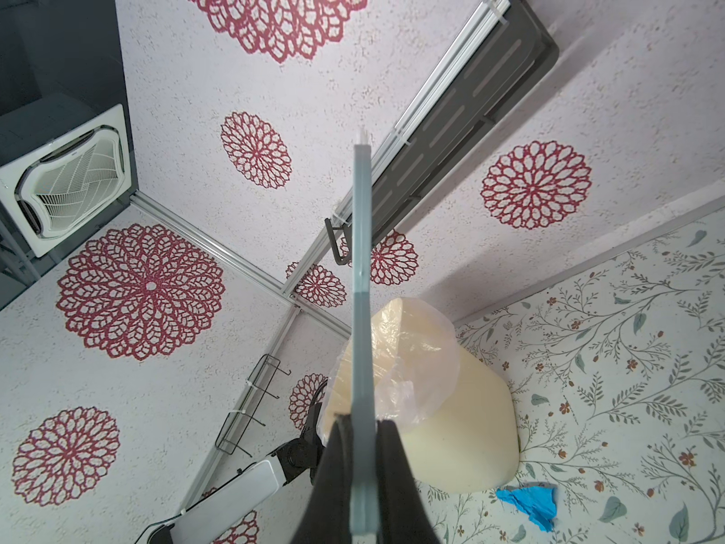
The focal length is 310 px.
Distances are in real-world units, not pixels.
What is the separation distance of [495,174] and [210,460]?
88.9 centimetres

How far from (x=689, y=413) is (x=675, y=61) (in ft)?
1.291

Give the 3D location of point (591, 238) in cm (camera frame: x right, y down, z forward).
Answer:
(42.8, -5.9, 56.1)

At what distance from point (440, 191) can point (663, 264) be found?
14.07 inches

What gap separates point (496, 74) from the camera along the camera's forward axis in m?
0.370

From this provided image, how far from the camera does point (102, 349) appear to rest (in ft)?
2.497

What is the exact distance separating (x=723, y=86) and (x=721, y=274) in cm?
22.0

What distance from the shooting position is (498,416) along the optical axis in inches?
19.05

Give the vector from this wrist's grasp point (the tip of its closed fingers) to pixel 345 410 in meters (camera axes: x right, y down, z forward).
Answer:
(-0.029, 0.182, 0.454)

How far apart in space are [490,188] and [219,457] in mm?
866

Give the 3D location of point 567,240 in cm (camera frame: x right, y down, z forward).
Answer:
(39.7, -5.8, 58.2)

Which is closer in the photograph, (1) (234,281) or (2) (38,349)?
(2) (38,349)

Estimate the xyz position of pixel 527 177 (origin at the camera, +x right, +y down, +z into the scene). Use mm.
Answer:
(289, -156, 525)

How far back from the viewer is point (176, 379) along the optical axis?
0.809 metres

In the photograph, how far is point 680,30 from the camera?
13.67 inches

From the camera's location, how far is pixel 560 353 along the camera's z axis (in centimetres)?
51.2

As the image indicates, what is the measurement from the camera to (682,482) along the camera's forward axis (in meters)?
0.318

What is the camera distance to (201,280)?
93.6 cm

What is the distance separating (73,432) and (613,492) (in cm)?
99.0

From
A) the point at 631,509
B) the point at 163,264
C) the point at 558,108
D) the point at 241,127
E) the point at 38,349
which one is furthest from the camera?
the point at 163,264

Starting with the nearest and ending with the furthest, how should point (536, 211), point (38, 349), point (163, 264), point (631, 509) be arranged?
point (631, 509), point (536, 211), point (38, 349), point (163, 264)

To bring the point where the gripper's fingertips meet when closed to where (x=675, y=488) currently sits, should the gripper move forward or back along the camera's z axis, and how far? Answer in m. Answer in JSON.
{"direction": "forward", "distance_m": 0.225}

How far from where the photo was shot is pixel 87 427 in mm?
697

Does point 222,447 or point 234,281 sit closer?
point 222,447

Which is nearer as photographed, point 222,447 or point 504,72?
point 504,72

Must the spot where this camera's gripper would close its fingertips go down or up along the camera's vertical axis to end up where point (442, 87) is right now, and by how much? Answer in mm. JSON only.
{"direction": "up", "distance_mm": 300}

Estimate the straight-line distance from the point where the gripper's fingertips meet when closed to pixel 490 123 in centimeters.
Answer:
39.8
